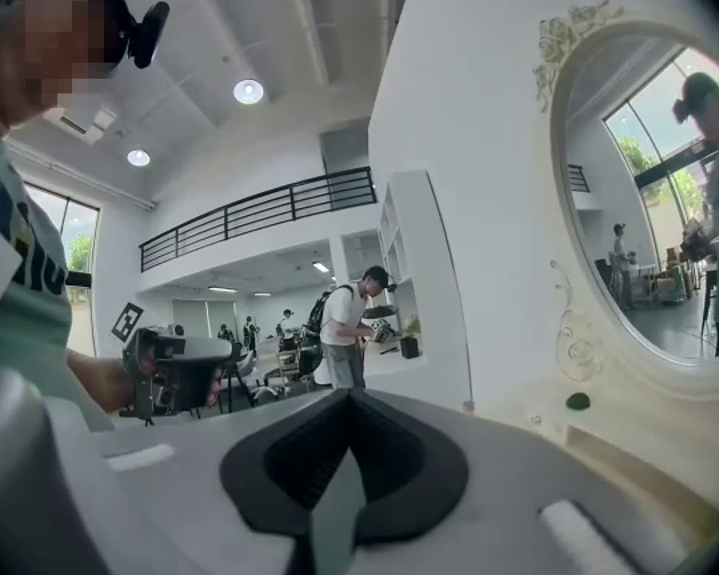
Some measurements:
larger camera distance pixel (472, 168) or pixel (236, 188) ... pixel (236, 188)
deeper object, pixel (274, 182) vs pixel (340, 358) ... pixel (274, 182)
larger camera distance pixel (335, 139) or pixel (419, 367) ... pixel (335, 139)
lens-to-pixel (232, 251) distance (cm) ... 310
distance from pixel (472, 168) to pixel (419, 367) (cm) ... 95
